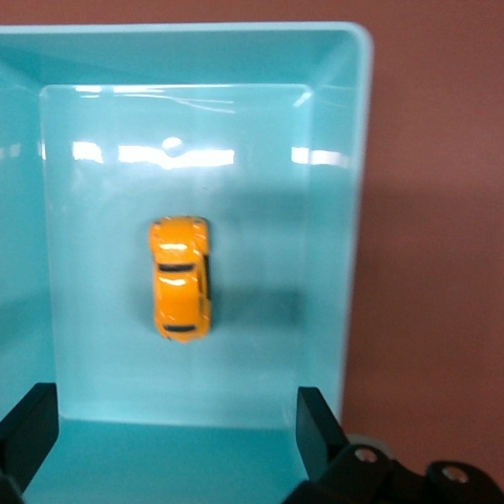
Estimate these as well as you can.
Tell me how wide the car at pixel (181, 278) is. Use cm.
~4.4 cm
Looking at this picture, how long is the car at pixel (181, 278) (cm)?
~10.2 cm
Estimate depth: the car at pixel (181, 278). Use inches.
~12.4 in
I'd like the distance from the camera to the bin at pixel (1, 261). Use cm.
~29.6 cm
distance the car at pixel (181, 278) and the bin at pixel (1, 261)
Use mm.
~132 mm
